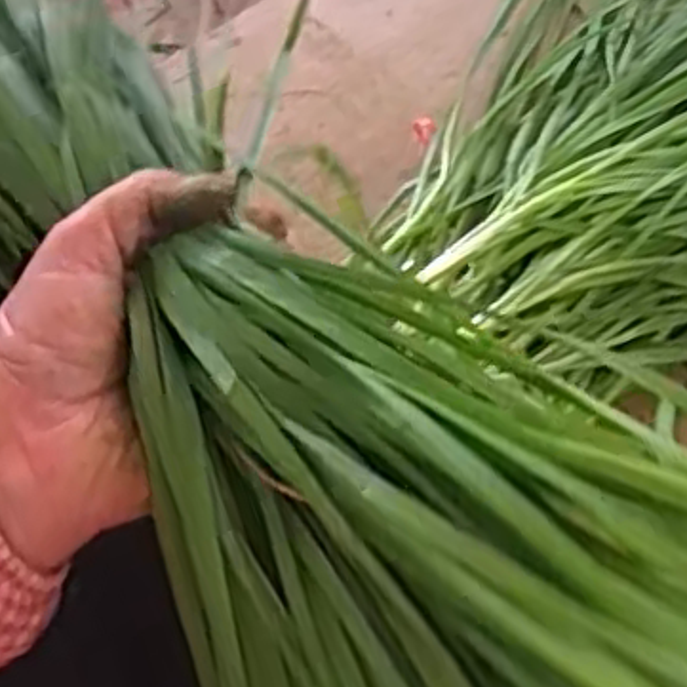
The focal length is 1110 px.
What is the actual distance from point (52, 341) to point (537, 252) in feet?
0.742

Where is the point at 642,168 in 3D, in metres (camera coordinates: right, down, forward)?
(0.131, -0.077, 0.478)

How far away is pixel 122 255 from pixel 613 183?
0.235 metres

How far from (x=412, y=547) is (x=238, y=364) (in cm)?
6.8

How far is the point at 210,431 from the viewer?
0.316 metres

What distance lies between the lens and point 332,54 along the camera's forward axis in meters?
0.649

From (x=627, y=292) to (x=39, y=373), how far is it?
0.819 ft

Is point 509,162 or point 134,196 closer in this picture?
point 134,196

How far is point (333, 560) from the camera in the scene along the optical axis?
0.292 m

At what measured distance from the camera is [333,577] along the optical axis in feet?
0.965

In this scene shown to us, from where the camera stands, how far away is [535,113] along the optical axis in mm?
543

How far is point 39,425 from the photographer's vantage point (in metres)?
0.310

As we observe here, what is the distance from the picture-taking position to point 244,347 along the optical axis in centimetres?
30.6

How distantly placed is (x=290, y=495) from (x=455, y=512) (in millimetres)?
45

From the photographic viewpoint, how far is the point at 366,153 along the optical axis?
0.604m

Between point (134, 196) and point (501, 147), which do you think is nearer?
point (134, 196)

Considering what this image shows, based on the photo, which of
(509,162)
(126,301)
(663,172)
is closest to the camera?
(126,301)

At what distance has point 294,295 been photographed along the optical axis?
12.11 inches

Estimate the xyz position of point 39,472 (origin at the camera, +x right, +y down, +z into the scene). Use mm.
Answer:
(-82, 34, 309)

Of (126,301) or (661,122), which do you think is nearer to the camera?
(126,301)

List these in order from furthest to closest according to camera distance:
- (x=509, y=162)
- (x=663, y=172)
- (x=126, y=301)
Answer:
(x=509, y=162), (x=663, y=172), (x=126, y=301)

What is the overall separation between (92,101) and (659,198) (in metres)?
0.245

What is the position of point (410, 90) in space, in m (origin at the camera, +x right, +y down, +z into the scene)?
(0.039, -0.146, 0.630)
